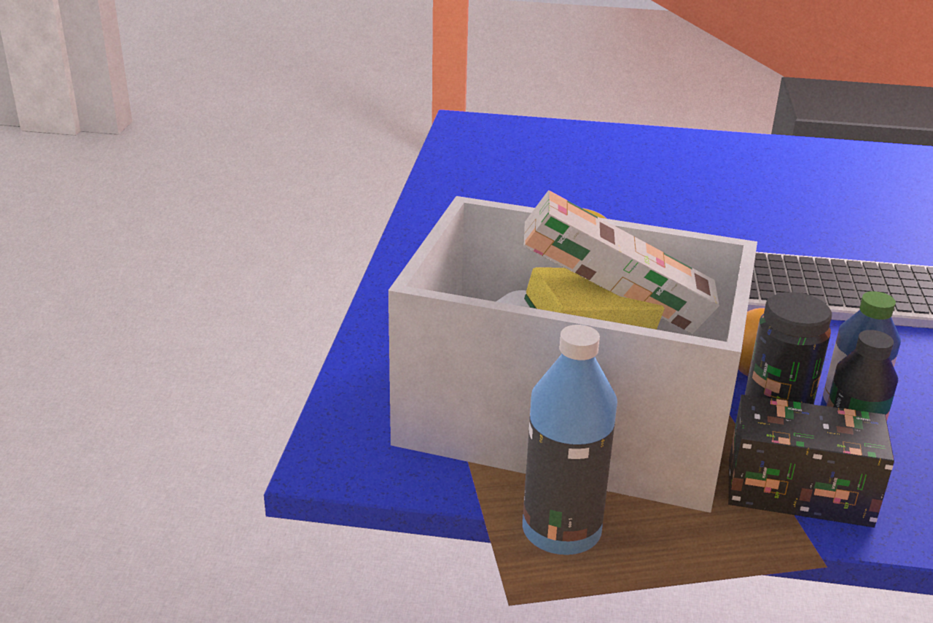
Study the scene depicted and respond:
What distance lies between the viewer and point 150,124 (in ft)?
12.846

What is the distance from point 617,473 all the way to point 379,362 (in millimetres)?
302

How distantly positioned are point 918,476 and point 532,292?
39.7cm

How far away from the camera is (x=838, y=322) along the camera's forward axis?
1231mm

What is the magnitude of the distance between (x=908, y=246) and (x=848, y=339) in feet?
1.441

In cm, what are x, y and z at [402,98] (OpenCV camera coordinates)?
(-24.9, -82.8, 419.9)

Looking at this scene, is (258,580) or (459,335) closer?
(459,335)

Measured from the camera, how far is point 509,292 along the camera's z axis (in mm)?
1122

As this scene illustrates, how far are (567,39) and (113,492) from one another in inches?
131.69

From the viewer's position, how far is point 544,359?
0.921 meters

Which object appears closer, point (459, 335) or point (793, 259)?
point (459, 335)

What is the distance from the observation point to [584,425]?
832mm

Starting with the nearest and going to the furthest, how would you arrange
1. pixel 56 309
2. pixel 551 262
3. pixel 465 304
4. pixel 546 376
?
1. pixel 546 376
2. pixel 465 304
3. pixel 551 262
4. pixel 56 309

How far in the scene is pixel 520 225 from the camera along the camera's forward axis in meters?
1.078

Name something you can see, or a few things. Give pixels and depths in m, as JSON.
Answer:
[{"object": "jar", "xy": [790, 348], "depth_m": 0.964}, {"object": "box", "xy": [810, 460], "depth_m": 0.917}]

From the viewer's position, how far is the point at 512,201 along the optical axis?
4.853ft

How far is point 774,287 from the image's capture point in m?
1.268

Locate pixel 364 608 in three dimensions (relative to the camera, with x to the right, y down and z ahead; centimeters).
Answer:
(-18.7, 54.3, 196.8)
